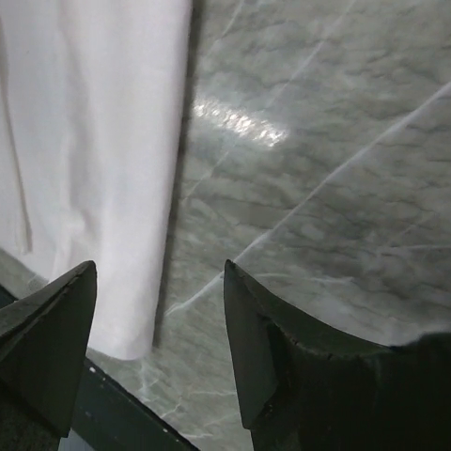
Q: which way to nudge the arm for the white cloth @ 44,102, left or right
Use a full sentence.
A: The white cloth @ 44,102 is positioned to the gripper's left.
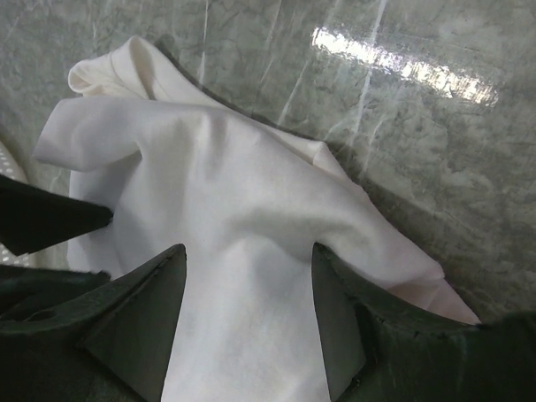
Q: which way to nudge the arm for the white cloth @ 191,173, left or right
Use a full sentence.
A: The white cloth @ 191,173 is positioned to the gripper's left.
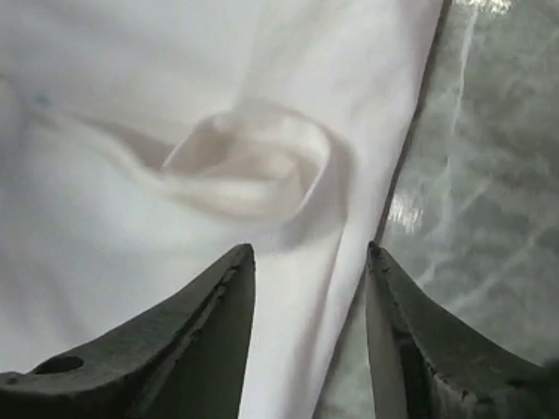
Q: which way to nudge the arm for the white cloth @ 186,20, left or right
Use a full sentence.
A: The white cloth @ 186,20 is positioned to the gripper's left.
